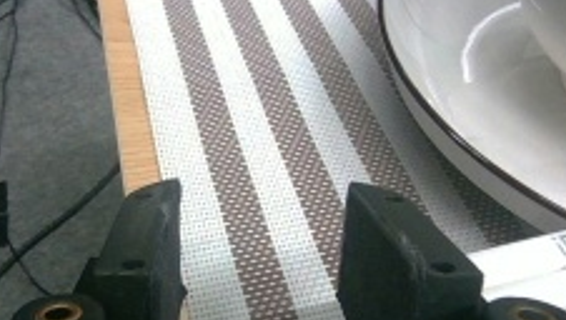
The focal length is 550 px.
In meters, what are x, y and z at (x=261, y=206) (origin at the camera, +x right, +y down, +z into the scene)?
(-0.006, 0.013, 0.155)

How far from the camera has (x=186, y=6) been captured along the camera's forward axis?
0.22 meters

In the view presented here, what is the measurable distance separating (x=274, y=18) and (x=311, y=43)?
0.067 ft

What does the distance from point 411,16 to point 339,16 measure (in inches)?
1.54

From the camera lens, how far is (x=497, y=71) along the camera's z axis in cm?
19.2

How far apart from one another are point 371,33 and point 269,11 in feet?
0.13

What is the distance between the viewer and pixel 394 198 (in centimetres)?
9.7

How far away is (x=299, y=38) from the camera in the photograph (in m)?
0.21

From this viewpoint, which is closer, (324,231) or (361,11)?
(324,231)

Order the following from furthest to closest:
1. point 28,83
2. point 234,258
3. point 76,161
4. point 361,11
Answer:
point 28,83 > point 76,161 > point 361,11 > point 234,258

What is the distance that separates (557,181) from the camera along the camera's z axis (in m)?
0.16

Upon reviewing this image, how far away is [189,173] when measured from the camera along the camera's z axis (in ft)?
0.53

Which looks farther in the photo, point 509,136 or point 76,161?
point 76,161

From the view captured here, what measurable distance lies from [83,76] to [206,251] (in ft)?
3.65

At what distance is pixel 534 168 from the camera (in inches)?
6.33

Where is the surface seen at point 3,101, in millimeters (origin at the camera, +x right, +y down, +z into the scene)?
(-582, -125, 1085)

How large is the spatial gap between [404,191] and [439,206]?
0.01 metres

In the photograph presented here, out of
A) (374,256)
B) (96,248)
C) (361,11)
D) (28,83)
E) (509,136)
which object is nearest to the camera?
(374,256)

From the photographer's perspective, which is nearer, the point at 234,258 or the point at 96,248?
the point at 234,258

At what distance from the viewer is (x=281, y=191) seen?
0.16 metres

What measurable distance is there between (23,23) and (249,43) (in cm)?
125.2

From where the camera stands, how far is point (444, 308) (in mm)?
74

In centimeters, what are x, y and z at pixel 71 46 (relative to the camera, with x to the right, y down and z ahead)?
(-48.4, -26.1, 121.9)
